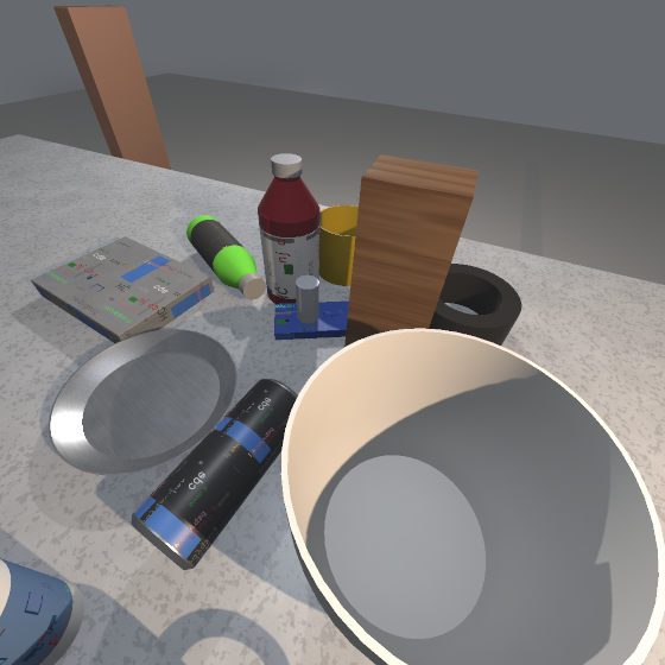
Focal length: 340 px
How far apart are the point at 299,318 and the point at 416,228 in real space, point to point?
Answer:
about 194 millimetres
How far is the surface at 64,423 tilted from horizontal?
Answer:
about 38°
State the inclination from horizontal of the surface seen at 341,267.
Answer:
about 88°
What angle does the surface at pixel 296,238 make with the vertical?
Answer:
about 0°
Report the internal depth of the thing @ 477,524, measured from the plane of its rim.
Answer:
about 129 millimetres
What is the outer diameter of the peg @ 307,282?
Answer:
about 25 millimetres
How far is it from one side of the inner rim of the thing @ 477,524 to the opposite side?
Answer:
about 155 millimetres
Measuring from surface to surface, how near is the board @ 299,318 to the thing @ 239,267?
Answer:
about 22 millimetres
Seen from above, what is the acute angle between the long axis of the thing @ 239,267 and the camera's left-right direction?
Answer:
about 54°
